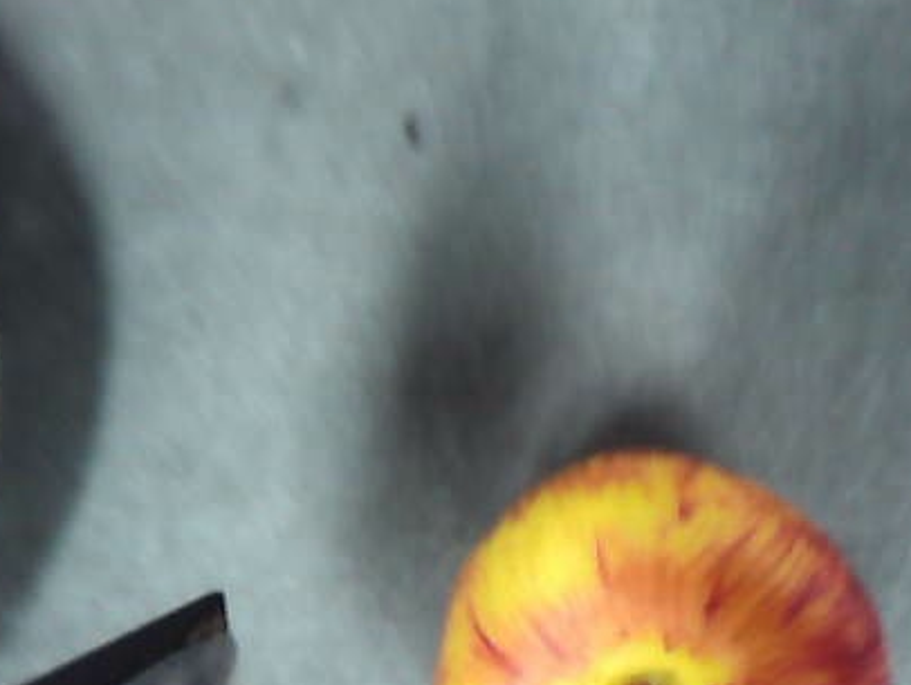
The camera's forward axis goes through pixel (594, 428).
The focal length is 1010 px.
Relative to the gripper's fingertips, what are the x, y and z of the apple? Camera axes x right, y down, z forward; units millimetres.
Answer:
(10, 9, 6)
